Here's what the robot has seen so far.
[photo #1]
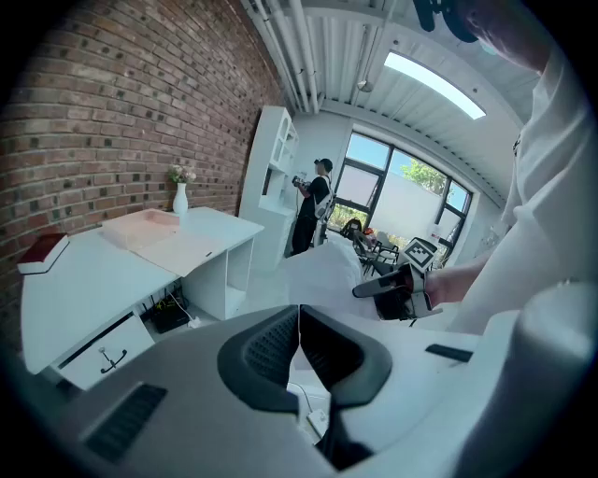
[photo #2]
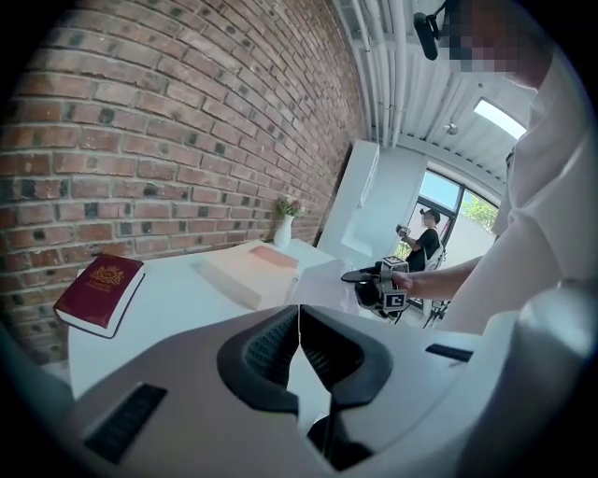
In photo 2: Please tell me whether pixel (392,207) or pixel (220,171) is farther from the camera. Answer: Pixel (392,207)
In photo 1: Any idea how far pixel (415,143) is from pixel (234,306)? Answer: 431 cm
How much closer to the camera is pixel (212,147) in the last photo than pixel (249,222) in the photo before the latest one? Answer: 66 cm
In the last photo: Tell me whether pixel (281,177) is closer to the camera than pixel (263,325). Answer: No
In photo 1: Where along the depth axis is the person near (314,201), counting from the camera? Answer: 198 cm
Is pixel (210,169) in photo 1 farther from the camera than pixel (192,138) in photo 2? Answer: Yes
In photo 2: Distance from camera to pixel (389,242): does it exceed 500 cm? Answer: No
